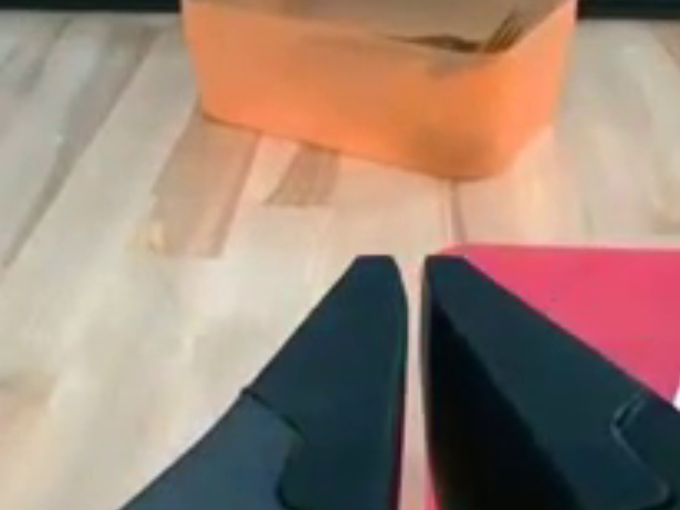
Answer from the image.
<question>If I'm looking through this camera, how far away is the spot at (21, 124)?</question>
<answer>Somewhere near 51.4cm.</answer>
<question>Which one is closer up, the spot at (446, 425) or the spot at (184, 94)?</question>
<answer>That would be the spot at (446, 425).</answer>
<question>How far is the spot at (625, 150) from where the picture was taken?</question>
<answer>It's 48.0cm away.</answer>
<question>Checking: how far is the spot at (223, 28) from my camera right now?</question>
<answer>Close to 49.8cm.</answer>
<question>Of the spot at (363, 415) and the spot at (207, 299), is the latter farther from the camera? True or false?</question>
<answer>true</answer>
